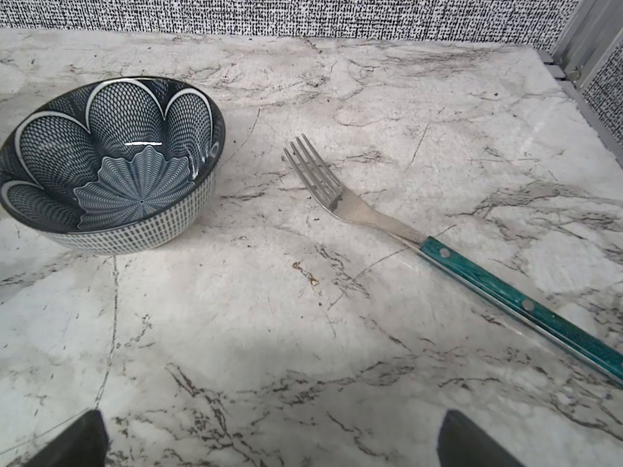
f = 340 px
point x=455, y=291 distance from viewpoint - 20 centimetres
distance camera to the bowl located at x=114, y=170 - 21 centimetres
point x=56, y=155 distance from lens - 18 centimetres
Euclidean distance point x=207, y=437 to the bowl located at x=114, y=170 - 16 centimetres
